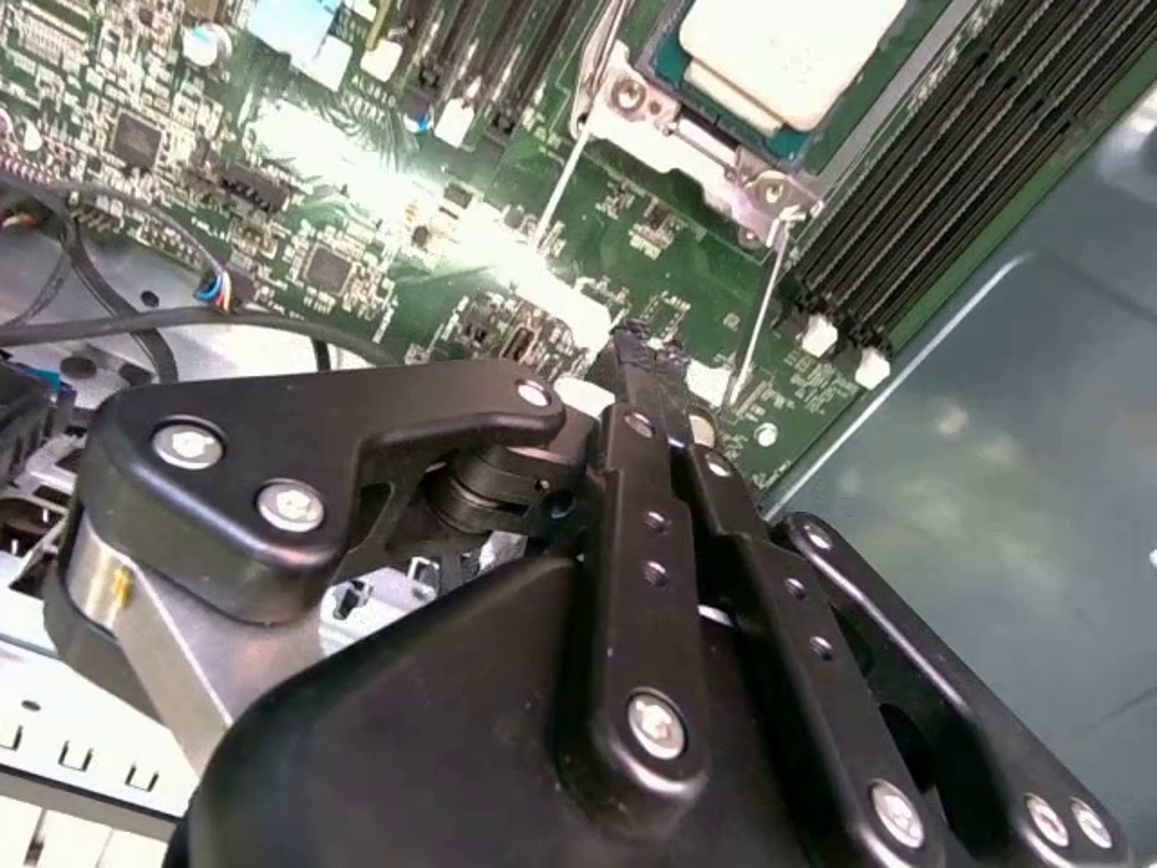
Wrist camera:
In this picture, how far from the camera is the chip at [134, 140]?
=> 7.6 in
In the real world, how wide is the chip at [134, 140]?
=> 0.5 in
